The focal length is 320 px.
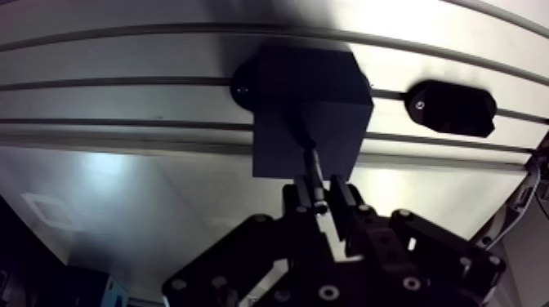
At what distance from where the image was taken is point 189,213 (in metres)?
0.391

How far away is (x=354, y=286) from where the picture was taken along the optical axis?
90 mm

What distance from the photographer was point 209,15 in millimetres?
215

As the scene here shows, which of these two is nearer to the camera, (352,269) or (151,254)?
(352,269)

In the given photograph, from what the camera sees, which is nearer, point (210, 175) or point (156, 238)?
point (210, 175)

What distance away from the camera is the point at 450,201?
35.0cm

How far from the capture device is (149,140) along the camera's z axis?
31.1 centimetres

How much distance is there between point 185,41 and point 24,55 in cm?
17.4

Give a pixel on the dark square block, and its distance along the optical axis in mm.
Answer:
[307,106], 188 mm

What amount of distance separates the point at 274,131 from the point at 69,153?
0.840 ft

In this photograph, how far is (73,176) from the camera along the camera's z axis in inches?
13.71

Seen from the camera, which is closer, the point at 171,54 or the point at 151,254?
the point at 171,54

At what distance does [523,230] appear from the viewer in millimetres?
1823

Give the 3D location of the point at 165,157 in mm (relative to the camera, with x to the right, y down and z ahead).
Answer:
(-101, 1, 317)

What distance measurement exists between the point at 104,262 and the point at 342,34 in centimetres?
58.5

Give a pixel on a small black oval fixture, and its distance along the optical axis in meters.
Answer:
(452, 107), 0.232 meters

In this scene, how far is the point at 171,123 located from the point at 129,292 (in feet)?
1.917

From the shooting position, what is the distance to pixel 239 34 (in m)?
0.226

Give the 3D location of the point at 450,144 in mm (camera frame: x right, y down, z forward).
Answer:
(204, -14, 297)
